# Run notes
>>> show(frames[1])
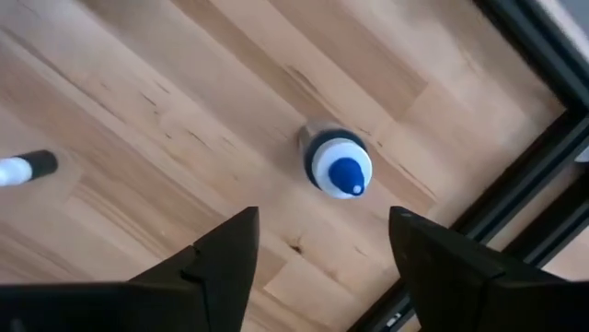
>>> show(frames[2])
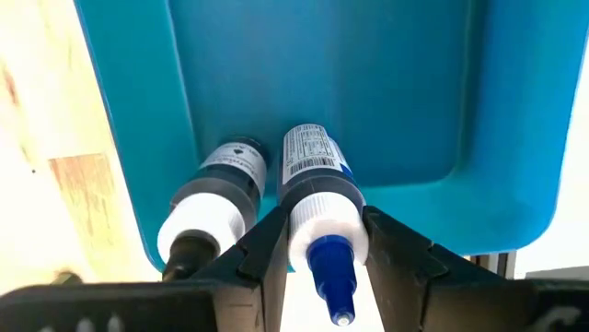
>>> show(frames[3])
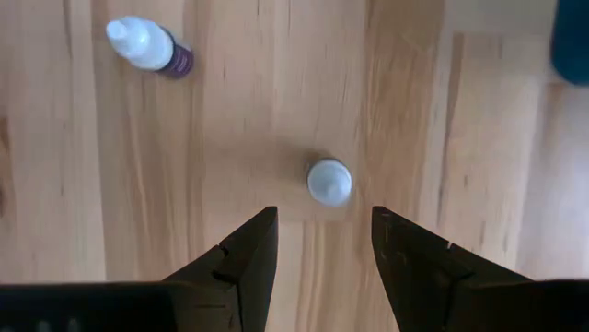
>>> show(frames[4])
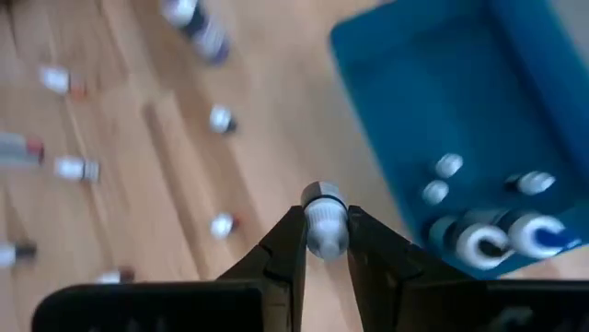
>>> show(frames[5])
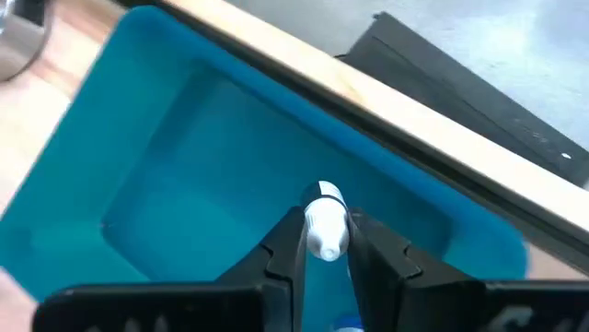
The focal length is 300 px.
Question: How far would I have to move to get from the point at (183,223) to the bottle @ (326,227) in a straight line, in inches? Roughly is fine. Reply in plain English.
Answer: My estimate is 7 in.

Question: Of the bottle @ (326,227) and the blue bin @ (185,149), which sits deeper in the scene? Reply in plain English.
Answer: the blue bin

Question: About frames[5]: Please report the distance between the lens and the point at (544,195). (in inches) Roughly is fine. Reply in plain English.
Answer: The depth is 7 in.

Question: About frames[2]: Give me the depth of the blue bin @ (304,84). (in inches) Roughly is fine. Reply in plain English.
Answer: The camera is 7 in from the blue bin @ (304,84).

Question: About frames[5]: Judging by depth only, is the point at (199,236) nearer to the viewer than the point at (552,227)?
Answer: No.

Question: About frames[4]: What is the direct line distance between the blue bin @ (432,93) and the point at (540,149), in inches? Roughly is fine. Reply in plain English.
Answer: Roughly 5 in in a straight line.

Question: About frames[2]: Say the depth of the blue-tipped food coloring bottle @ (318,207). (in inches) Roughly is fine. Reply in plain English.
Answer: Close to 4 in.

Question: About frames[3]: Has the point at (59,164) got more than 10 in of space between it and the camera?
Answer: No.

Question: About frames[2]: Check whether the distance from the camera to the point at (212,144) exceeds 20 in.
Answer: No.

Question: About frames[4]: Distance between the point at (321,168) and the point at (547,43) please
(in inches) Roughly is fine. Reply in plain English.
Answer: roughly 9 in

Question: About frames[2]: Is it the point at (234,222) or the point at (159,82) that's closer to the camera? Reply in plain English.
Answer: The point at (234,222) is closer to the camera.

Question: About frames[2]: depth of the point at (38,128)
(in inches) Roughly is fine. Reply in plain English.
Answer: Its depth is about 7 in.

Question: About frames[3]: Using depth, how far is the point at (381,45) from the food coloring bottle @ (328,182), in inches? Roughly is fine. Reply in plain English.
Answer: Approximately 3 in.

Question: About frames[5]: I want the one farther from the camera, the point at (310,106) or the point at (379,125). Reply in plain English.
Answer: The point at (379,125) is more distant.

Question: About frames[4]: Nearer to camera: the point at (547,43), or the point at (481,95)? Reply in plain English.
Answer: Looks like the point at (547,43).

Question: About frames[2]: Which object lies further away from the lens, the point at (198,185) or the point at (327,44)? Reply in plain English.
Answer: The more distant is the point at (327,44).

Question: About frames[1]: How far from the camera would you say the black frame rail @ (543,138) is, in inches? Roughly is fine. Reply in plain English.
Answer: Estimated at 9 in.

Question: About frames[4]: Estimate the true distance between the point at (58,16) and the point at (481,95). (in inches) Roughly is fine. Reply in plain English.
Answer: 21 in or so.

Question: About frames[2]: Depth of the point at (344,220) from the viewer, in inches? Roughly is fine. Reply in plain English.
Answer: I'd estimate 4 in.

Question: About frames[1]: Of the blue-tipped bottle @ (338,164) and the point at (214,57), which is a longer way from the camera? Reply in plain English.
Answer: The point at (214,57), I'd say.

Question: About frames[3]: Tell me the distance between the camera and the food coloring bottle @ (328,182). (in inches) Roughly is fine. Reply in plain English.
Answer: Roughly 5 in.

